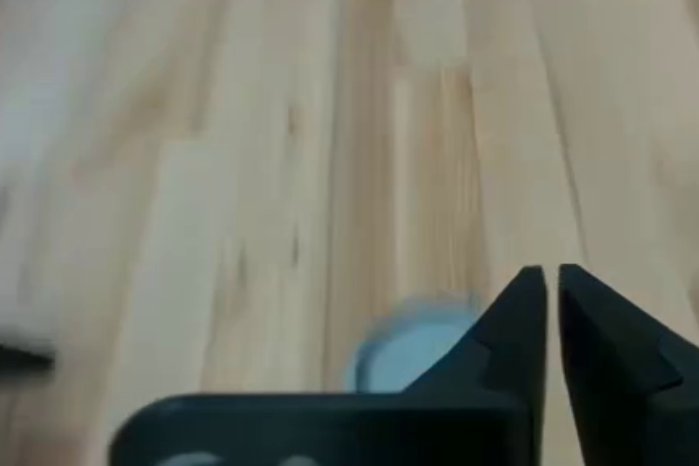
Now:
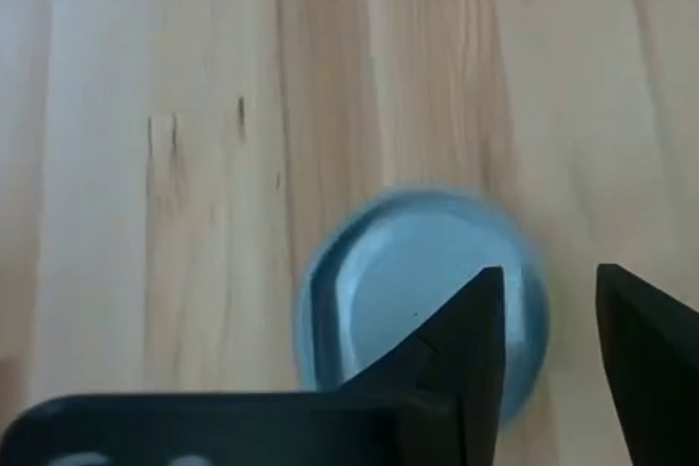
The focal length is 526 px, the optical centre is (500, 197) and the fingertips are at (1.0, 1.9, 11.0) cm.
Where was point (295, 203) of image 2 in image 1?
[331, 311]
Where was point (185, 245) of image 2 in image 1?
[241, 338]
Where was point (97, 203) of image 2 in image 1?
[172, 303]
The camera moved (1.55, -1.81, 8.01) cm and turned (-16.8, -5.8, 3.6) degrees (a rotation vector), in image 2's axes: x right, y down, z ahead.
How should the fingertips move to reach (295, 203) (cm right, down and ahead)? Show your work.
In image 1: (331, 311)
Lens distortion: small
With the camera's turn undone = (331, 311) rotated by (16.8, 5.8, -3.6) degrees = (394, 162)
Parallax in x = 394 − 295 = 99 px
Pixels from centre = 394 − 500 = -106 px
Depth = (focal length × move right − pixels from centre × move ahead) ÷ parallax = (526 × 1.55 − (-106) × 8.01) ÷ 99 = (815.3 − (-849.06)) ÷ 99 = 1664.36 ÷ 99 = 16.8 cm
Right of the camera = (x − centre x) × depth ÷ focal length = (295 − 500) × 16.8 ÷ 526 = -6.5 cm
Down from the camera = (y − centre y) × depth ÷ focal length = (203 − 197) × 16.8 ÷ 526 = 0.2 cm
Offset = (right, down, depth) − fingertips = (-6.5, 0.2, 16.8) − (1.0, 1.9, 11.0) = (-7.5, -1.7, 5.8) cm
Between the fingers? no
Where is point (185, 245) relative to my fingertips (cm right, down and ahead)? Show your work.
In image 1: (241, 338)
Lens distortion: small
With the camera's turn undone = (241, 338) rotated by (16.8, 5.8, -3.6) degrees = (316, 191)
Parallax in x = 316 − 185 = 131 px
Pixels from centre = 316 − 500 = -184 px
Depth = (focal length × move right − pixels from centre × move ahead) ÷ parallax = (526 × 1.55 − (-184) × 8.01) ÷ 131 = (815.3 − (-1473.84)) ÷ 131 = 2289.14 ÷ 131 = 17.5 cm
Right of the camera = (x − centre x) × depth ÷ focal length = (185 − 500) × 17.5 ÷ 526 = -10.5 cm
Down from the camera = (y − centre y) × depth ÷ focal length = (245 − 197) × 17.5 ÷ 526 = 1.6 cm
Offset = (right, down, depth) − fingertips = (-10.5, 1.6, 17.5) − (1.0, 1.9, 11.0) = (-11.5, -0.3, 6.5) cm
Between the fingers? no
